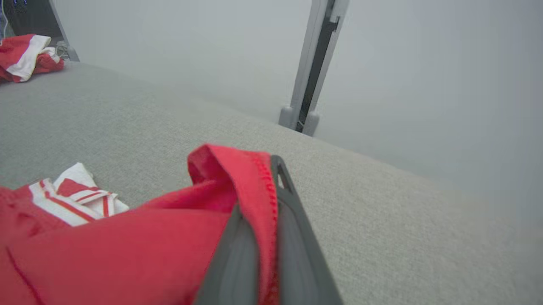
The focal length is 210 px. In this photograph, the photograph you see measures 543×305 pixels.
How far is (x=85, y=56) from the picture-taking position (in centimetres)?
84.5

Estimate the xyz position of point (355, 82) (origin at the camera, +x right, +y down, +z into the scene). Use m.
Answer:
(0.225, -0.181, 0.551)

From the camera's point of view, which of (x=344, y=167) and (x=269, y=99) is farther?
(x=269, y=99)

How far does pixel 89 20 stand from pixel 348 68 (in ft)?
3.047

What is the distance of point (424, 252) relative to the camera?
20.0 centimetres

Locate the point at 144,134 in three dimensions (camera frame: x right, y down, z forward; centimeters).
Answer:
(-16.9, -2.1, 27.5)

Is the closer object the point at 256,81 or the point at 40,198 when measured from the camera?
the point at 40,198

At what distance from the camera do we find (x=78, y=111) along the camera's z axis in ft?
0.980

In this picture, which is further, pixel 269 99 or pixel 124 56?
pixel 124 56

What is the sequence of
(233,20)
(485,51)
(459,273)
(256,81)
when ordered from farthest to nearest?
(256,81) → (233,20) → (485,51) → (459,273)

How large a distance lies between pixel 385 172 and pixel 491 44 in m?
0.400

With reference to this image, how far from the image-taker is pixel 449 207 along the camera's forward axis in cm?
25.7

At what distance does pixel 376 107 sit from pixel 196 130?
0.488 meters

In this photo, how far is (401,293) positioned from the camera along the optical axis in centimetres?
16.6

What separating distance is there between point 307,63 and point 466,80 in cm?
37.0

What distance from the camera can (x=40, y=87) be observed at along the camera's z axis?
346mm

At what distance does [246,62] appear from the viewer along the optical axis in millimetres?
619

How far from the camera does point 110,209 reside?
0.166 metres

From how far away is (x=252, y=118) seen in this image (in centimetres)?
36.5

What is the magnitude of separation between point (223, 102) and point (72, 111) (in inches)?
18.39

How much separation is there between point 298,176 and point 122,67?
2.967 feet

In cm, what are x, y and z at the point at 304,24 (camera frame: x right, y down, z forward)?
(8.5, -31.3, 51.1)

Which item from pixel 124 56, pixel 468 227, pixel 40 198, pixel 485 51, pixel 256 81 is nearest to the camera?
pixel 40 198
